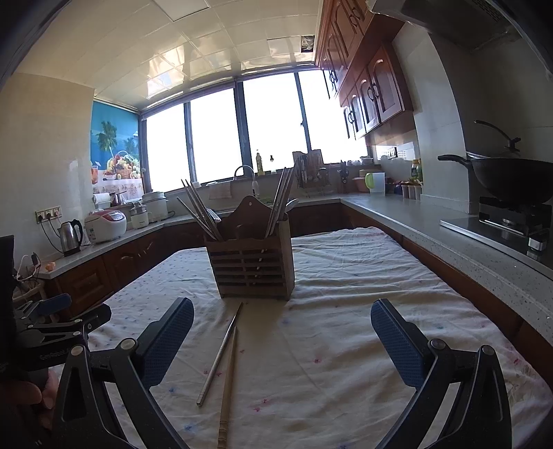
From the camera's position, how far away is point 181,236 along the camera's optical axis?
160.5 centimetres

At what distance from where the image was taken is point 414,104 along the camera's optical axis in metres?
0.711

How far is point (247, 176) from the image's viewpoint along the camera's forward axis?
2.037m

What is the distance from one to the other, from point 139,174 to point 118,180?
0.406 m

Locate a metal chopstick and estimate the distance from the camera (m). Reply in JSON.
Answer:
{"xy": [219, 356], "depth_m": 0.236}

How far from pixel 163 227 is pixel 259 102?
1623mm

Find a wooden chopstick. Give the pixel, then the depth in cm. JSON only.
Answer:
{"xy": [228, 390], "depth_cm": 18.0}

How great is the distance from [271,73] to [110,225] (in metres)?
2.154

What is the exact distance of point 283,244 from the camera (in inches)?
13.81

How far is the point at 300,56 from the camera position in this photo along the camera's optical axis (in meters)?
1.602

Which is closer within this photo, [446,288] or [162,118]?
[446,288]

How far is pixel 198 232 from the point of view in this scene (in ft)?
5.205

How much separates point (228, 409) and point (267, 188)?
1933mm

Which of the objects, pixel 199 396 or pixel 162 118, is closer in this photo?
pixel 199 396

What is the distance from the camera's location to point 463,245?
1.009 ft

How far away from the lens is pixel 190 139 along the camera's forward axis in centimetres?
211.9

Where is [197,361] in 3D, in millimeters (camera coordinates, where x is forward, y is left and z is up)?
(227, 108, -161)

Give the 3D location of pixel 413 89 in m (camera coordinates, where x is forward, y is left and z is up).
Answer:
(0.662, -0.617, 0.688)

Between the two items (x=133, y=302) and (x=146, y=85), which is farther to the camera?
(x=146, y=85)
